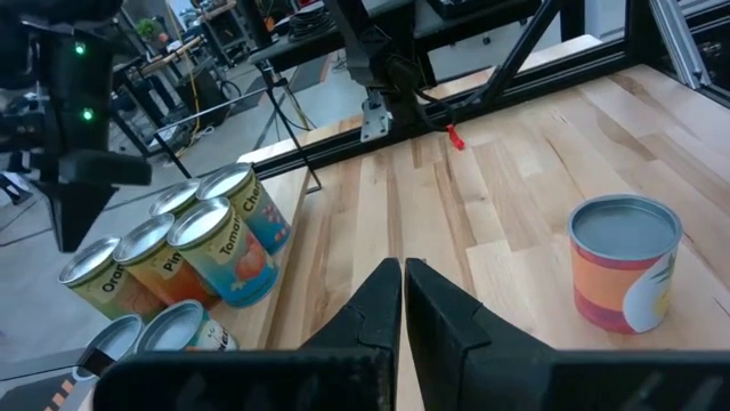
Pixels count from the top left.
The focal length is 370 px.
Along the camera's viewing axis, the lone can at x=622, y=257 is 241 mm out.
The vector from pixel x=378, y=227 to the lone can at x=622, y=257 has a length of 287 mm.
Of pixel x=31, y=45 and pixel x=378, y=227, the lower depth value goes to pixel x=31, y=45.
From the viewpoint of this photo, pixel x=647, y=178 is 381 mm away.
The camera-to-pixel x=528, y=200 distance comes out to 420 mm.
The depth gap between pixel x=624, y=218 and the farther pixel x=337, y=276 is 180 mm.
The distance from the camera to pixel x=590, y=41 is 642 mm.
